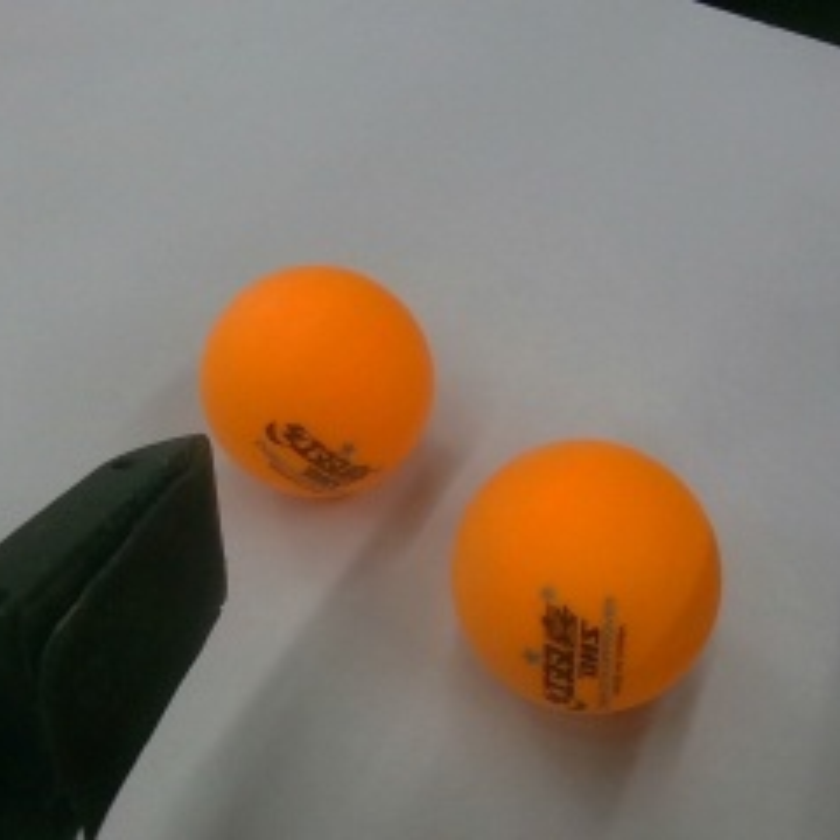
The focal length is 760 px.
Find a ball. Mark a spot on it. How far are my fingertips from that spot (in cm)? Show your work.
Where the fingertips would meet: pixel (544, 470), depth: about 11.4 cm
Ball: pixel (316, 362), depth: about 11.7 cm
Ahead = object depth - fingertip depth = 11.7 - 11.4 = 0.3 cm
Right of the fingertips: about -3.5 cm
Down from the fingertips: about -1.6 cm
Total distance = sqrt(ahead^2 + right^2 + down^2) = sqrt(0.3^2 + (-3.5)^2 + (-1.6)^2) = 3.9 cm
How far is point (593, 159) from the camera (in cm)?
22.6
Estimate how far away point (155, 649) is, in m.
0.075
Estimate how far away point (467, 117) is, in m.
0.234
